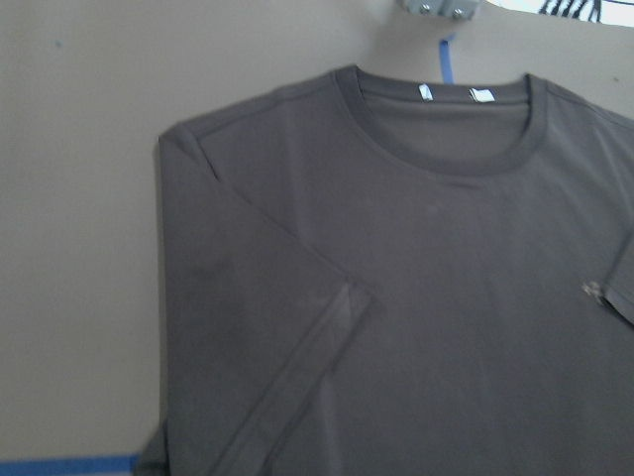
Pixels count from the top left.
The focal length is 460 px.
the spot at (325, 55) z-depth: 39.6 cm
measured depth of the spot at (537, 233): 36.8 cm
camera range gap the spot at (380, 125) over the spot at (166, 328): 9.0 cm
